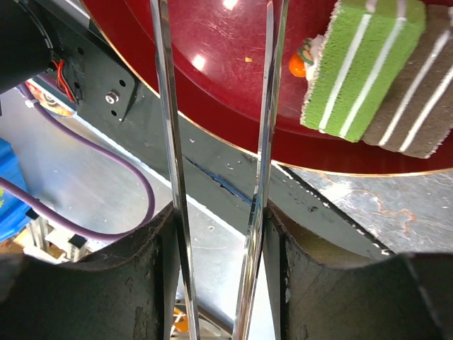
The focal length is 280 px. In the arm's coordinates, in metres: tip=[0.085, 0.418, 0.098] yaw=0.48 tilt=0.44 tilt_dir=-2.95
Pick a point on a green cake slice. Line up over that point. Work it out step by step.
Green cake slice: at (371, 35)
Going straight down, the gripper lands at: (221, 203)
Gap right in the image ≈ 0.047 m
Gap up in the image ≈ 0.077 m
Image right, in the arm's axes = (cos(yaw), sin(yaw)) = (cos(0.48), sin(0.48)) = (0.887, 0.462)
Image up, in the arm's axes = (-sin(yaw), cos(yaw)) = (-0.462, 0.887)
Move = gap right × image right + gap up × image up = 0.047 × (0.887, 0.462) + 0.077 × (-0.462, 0.887) = (0.006, 0.090) m
Goal = tip + move = (0.085, 0.418) + (0.006, 0.090) = (0.091, 0.508) m
Distance to move = √(0.006² + 0.090²) = 0.090 m
Lined up already (within 0.02 m)? 0.090 ≥ 0.02, so no
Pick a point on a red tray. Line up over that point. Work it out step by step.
Red tray: at (217, 35)
Going straight down, the gripper lands at: (221, 203)
Gap right in the image ≈ -0.037 m
Gap up in the image ≈ 0.059 m
Image right, in the arm's axes = (cos(yaw), sin(yaw)) = (cos(0.48), sin(0.48)) = (0.887, 0.462)
Image up, in the arm's axes = (-sin(yaw), cos(yaw)) = (-0.462, 0.887)
Move = gap right × image right + gap up × image up = -0.037 × (0.887, 0.462) + 0.059 × (-0.462, 0.887) = (-0.060, 0.035) m
Goal = tip + move = (0.085, 0.418) + (-0.060, 0.035) = (0.025, 0.453) m
Distance to move = √((-0.060)² + 0.035²) = 0.069 m
Lined up already (within 0.02 m)? 0.069 ≥ 0.02, so no
